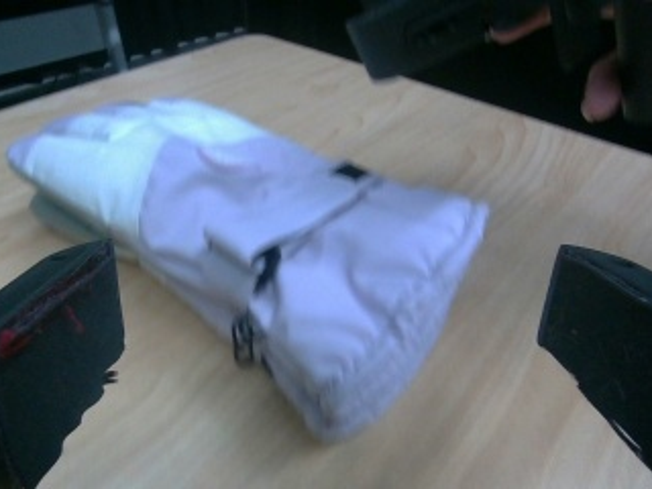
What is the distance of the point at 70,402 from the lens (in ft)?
0.227

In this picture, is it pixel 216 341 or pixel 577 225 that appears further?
pixel 577 225

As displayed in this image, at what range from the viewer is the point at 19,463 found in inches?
2.27

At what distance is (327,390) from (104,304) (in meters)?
0.085

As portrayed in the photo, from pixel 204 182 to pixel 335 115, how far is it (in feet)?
0.777

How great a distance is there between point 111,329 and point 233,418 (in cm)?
11.6

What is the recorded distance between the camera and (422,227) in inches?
6.86

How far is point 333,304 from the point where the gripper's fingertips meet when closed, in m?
0.044

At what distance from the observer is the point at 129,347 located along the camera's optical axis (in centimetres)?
20.5

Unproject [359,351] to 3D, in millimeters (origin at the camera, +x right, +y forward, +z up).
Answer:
(11, 147, -35)

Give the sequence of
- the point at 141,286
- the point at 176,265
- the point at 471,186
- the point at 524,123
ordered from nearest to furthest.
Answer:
the point at 176,265 < the point at 141,286 < the point at 471,186 < the point at 524,123

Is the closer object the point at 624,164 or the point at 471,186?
the point at 471,186

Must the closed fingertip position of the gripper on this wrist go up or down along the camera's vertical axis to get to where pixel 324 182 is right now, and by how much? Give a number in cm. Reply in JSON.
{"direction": "up", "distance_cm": 3.5}

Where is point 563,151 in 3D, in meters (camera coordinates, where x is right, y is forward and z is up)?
(0.188, 0.368, 0.074)

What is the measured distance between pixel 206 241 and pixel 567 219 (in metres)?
0.242

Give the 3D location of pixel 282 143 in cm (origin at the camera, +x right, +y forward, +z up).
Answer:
(-2.4, 23.7, 5.4)

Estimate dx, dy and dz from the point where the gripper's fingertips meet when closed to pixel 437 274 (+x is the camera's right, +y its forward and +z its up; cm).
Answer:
(4.0, 5.0, -0.3)

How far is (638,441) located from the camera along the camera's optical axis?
7.6 cm

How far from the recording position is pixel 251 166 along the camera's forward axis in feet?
0.664

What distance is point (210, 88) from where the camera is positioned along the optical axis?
0.439 meters

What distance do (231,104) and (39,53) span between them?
4.487 ft

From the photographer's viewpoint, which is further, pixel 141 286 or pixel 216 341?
pixel 141 286

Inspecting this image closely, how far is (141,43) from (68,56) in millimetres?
282

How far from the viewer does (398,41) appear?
0.502 feet

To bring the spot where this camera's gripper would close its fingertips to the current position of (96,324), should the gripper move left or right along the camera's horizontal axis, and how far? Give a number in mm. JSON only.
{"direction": "left", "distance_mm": 42}

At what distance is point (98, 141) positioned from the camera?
0.214 metres

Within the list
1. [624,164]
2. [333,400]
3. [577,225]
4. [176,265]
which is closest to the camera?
[333,400]
